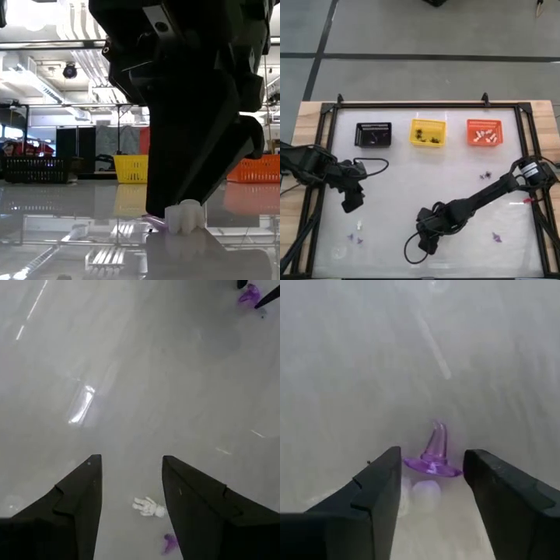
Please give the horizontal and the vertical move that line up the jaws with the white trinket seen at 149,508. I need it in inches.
right by 1.2 inches and down by 4.6 inches
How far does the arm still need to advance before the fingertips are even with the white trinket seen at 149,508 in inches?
4.7 inches
